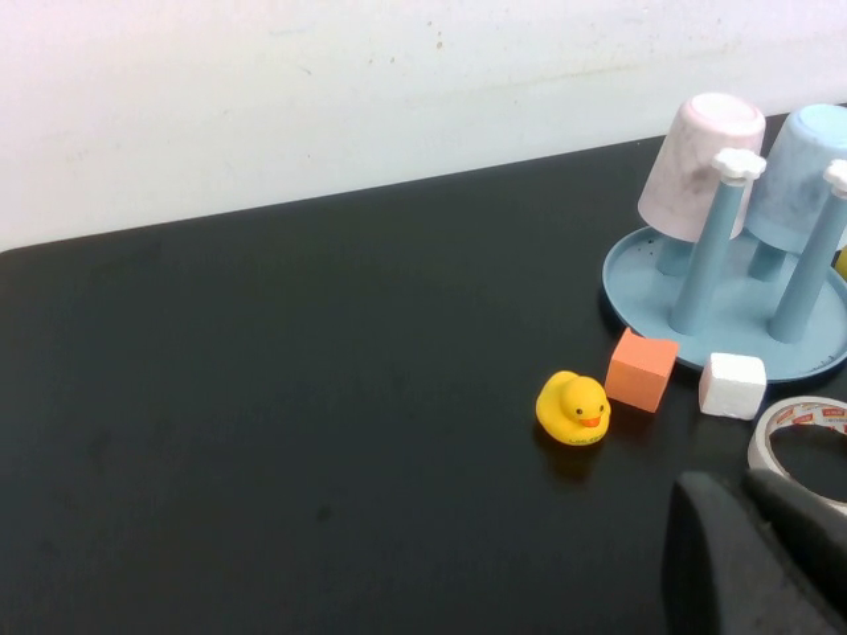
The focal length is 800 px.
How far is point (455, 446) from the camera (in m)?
0.515
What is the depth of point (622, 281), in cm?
66.2
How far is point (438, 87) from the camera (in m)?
0.740
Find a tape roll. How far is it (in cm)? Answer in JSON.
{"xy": [801, 410], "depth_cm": 54.9}
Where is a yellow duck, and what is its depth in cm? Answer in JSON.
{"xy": [572, 406], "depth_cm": 50.9}
